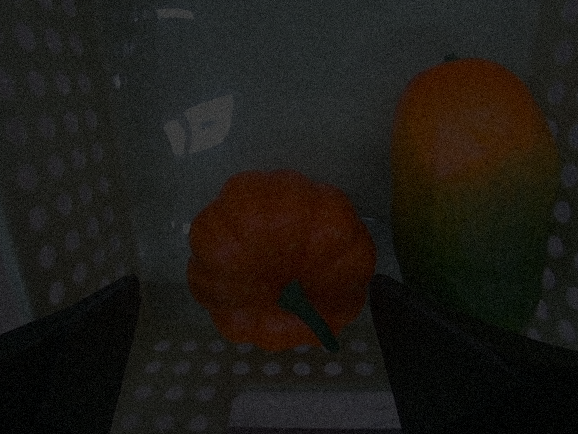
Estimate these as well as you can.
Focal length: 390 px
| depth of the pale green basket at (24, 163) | 0.130 metres. |
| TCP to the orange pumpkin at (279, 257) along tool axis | 0.010 metres. |
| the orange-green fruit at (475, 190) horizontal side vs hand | Right. |
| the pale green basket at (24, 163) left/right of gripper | Left. |
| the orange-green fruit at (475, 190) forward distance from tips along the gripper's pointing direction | 0.018 metres. |
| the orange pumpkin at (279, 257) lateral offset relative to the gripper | Right by 0.010 metres. |
